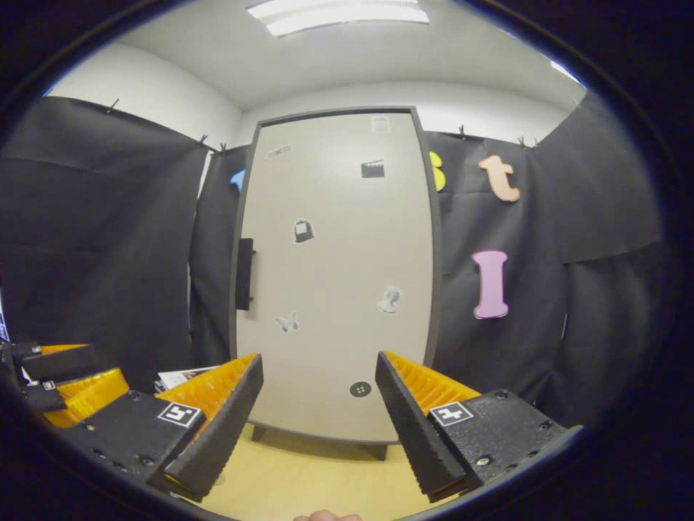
Prompt: Tell me the distance from the camera to the handle @ (244, 274). Measure in centimeters.
Response: 41.5

Prompt: Depth ordering question: pixel (202, 330) in front of pixel (455, 299) relative to the camera? Answer yes or no.
Response: No.

Prompt: Is the camera more than 21 centimetres away from pixel (267, 132)? Answer yes or no.
Response: Yes.

Prompt: Guess how far pixel (379, 186) is from the lens. Measure in centimeters.
Response: 40.6

Prompt: Please report the distance between the lens and pixel (206, 380). Measure in centimeters.
Response: 9.2

Prompt: Find the depth of pixel (418, 318). Measure in centimeters.
Response: 36.9

Prompt: I'd like the distance from the camera to pixel (331, 381). Measure in centimeters.
Response: 38.3

Prompt: For the log: distance between pixel (206, 380) and the handle @ (244, 274)? Measure in centimeters.
Response: 34.8

